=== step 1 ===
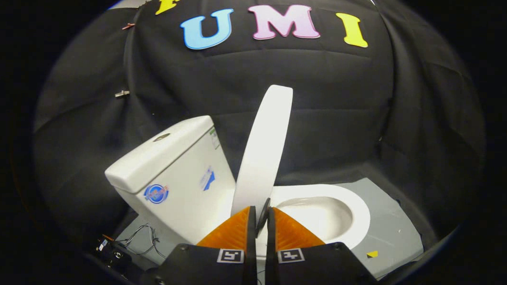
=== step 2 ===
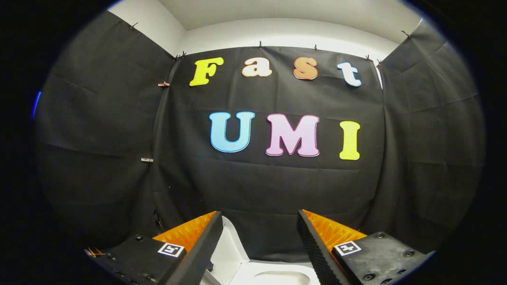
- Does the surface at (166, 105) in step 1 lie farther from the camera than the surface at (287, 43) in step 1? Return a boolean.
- True
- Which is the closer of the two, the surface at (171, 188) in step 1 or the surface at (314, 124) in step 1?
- Looks like the surface at (171, 188) in step 1.
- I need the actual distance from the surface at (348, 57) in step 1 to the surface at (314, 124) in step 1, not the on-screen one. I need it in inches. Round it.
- The distance is about 20 in.
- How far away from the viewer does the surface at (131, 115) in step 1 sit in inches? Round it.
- I'd say 33 in.
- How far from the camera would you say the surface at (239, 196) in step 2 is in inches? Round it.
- It's roughly 38 in from the lens.
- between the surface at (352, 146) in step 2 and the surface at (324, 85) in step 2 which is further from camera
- Looks like the surface at (324, 85) in step 2.
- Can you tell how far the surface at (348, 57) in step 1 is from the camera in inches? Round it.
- The camera is 25 in from the surface at (348, 57) in step 1.
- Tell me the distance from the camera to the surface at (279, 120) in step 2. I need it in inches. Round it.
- It's about 43 in away.
